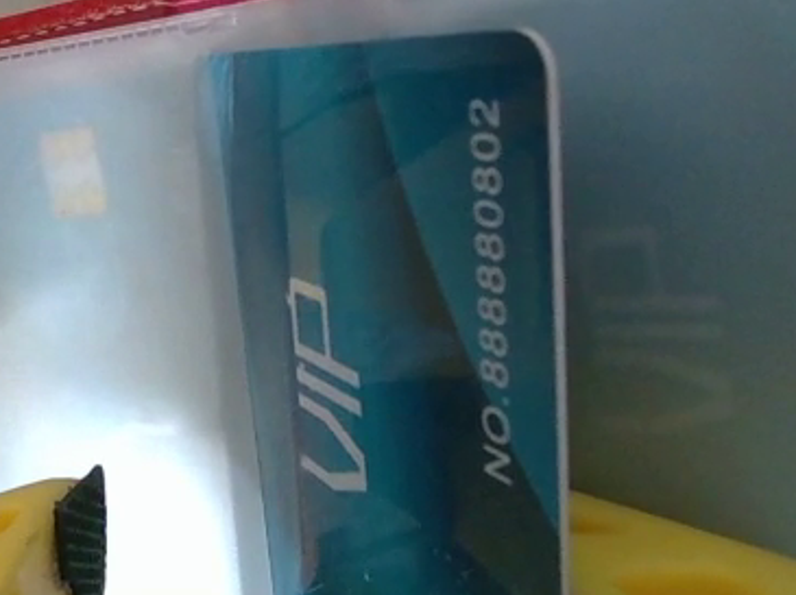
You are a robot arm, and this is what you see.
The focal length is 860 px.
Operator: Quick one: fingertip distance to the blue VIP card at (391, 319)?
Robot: ~39mm
